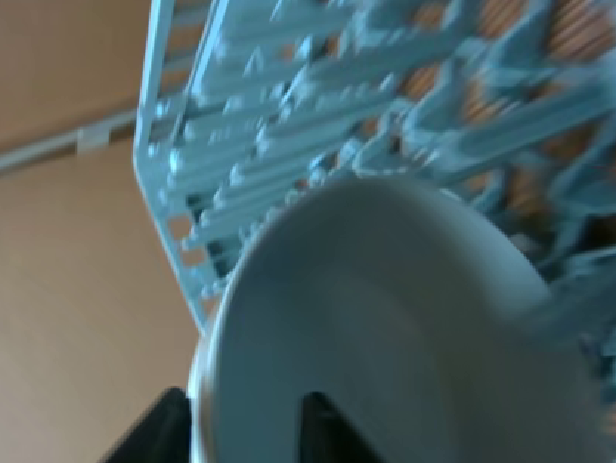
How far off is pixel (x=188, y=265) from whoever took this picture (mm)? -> 519 millimetres
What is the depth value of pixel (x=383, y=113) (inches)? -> 11 inches
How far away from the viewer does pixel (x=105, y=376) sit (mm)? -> 575 millimetres
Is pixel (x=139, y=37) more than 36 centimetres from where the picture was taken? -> yes
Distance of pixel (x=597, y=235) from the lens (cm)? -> 20 centimetres
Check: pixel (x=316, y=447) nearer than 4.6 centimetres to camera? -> no
